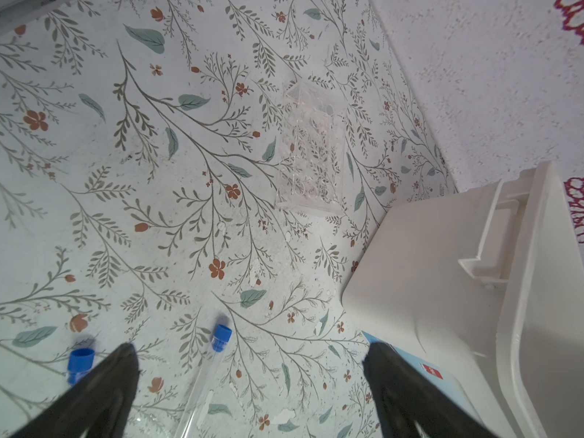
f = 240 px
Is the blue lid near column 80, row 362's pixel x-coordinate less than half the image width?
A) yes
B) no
A) yes
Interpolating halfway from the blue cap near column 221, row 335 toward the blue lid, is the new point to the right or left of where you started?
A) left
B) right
A) left
